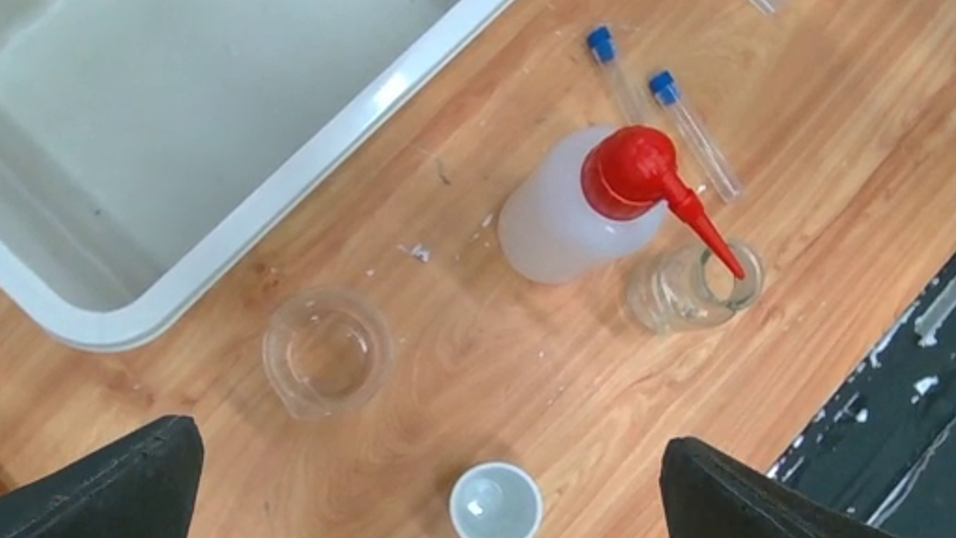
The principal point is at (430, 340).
where is the small flask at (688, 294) relative to the camera? answer as x, y, z in centimeters, using x right, y down, z forward. Answer: (12.7, -2.3, 39.8)
What move, in centimeters along the camera axes (x right, y down, z forward), would bring the gripper's fingertips exactly to the squeeze bottle? Answer: (6.2, -6.9, 19.0)
I'm trying to figure out where the tiny white cup is compared to the tips of the gripper fingers. Can you give me x, y, z in centimeters? The axes follow the camera: x right, y down, z forward. Answer: (3.3, 6.2, 25.8)
